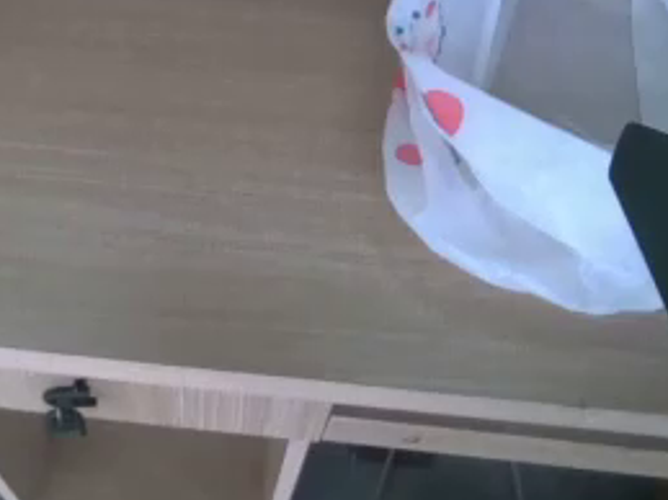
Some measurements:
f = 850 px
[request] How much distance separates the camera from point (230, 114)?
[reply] 20.0 in
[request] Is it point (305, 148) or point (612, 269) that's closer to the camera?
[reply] point (612, 269)
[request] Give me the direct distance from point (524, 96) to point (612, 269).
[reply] 5.9 in
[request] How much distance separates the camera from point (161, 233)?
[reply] 18.1 in
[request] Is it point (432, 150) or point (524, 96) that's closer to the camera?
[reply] point (432, 150)
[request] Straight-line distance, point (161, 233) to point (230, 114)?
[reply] 3.6 in
